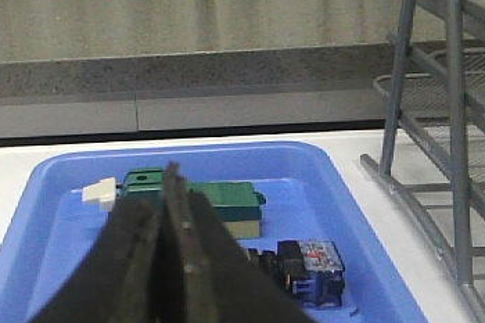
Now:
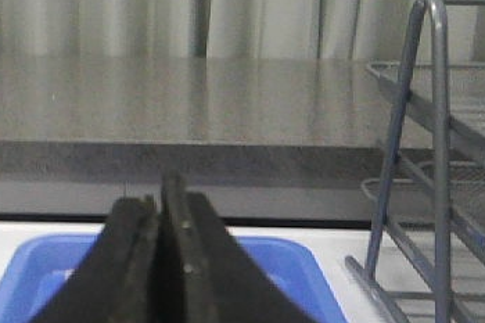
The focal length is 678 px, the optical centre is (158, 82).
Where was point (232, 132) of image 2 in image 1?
[240, 40]
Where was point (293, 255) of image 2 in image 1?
[308, 157]
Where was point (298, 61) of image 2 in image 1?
out of view
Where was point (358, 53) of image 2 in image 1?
out of view
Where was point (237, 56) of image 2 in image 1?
out of view
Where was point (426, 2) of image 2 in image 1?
out of view
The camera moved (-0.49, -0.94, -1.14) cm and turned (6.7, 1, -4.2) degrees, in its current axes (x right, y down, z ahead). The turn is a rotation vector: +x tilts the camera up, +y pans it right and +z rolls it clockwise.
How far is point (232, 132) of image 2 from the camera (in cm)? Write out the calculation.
Match in image 1: (240, 40)
Lens distortion: small
Corrected for the turn = (240, 40) rotated by (-6.7, -1, 4.2) degrees = (228, 125)
Parallax in y = 125 - 132 = -7 px, too small to triangulate
Depth by eye ~ 76.8 cm
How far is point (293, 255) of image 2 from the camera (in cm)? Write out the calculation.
Match in image 1: (308, 157)
Lens distortion: small
Corrected for the turn = (308, 157) rotated by (-6.7, -1, 4.2) degrees = (290, 249)
Parallax in y = 249 - 255 = -6 px, too small to triangulate
Depth by eye ~ 60.7 cm
